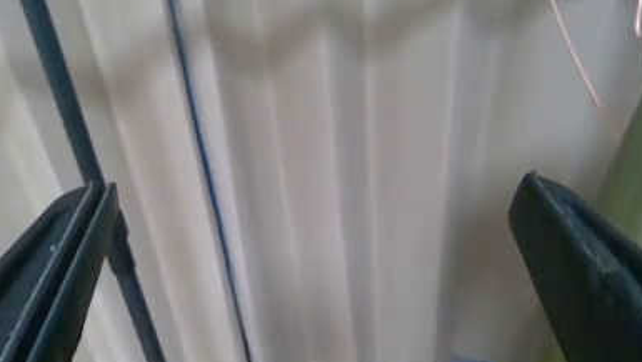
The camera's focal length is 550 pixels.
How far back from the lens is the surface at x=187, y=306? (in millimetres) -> About 998 millimetres.
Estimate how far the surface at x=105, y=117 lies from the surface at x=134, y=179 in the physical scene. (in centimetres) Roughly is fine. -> About 12 centimetres.
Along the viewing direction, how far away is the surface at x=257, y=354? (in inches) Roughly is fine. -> About 41 inches.
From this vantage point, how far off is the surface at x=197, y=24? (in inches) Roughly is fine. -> About 26 inches.
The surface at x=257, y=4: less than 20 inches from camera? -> No.
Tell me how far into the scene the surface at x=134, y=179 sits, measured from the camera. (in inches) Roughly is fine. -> About 33 inches.
